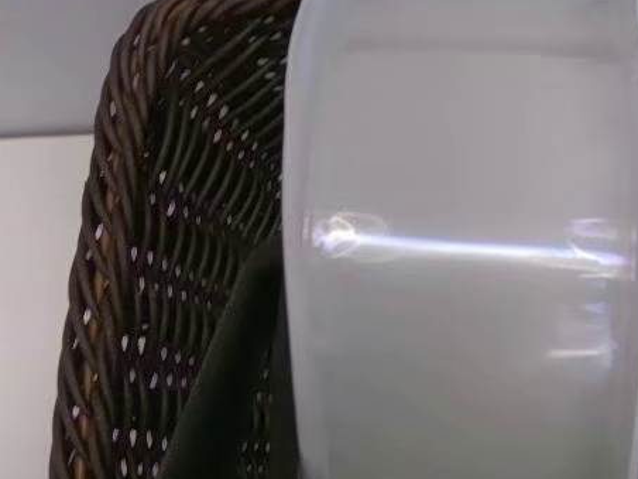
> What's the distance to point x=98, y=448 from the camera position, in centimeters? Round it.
22 cm
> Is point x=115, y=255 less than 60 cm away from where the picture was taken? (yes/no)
Yes
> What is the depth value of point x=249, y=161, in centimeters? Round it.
27 cm
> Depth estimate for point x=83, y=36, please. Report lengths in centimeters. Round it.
31 cm
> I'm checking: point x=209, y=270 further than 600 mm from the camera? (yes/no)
No
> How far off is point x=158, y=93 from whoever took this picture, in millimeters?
246 mm
